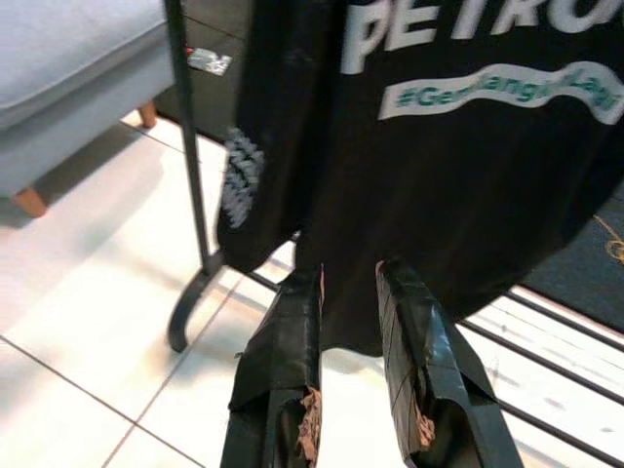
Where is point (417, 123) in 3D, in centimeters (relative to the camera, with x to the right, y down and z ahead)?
(7.6, -7.6, 28.3)

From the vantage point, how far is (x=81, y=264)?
78.6 centimetres

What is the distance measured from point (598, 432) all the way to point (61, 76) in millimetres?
1094

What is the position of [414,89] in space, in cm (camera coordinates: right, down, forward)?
(6.8, -9.3, 26.1)

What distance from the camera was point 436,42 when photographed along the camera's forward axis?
9.47 inches

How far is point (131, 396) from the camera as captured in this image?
0.656 metres

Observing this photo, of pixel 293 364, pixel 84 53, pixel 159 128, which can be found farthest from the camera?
pixel 159 128

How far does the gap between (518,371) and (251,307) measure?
1.729 ft

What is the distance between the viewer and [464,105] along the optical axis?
28.4 cm

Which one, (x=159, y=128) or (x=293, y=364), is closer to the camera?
(x=293, y=364)

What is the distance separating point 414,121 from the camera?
280 mm

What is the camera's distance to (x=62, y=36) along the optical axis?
64.1 cm

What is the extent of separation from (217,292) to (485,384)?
0.757m

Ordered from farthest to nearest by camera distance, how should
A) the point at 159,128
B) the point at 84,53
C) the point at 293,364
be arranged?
the point at 159,128 > the point at 84,53 > the point at 293,364

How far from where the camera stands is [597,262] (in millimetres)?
928

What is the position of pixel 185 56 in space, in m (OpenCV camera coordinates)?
(-0.121, -0.167, 0.377)

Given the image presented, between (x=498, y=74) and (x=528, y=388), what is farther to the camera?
(x=528, y=388)

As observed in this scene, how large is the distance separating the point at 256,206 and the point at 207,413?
0.516 meters

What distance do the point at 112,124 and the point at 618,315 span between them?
115.5 cm

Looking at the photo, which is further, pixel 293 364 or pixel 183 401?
pixel 183 401

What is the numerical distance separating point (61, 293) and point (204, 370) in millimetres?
316

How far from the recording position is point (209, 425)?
2.117 feet

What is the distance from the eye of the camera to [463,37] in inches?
9.58
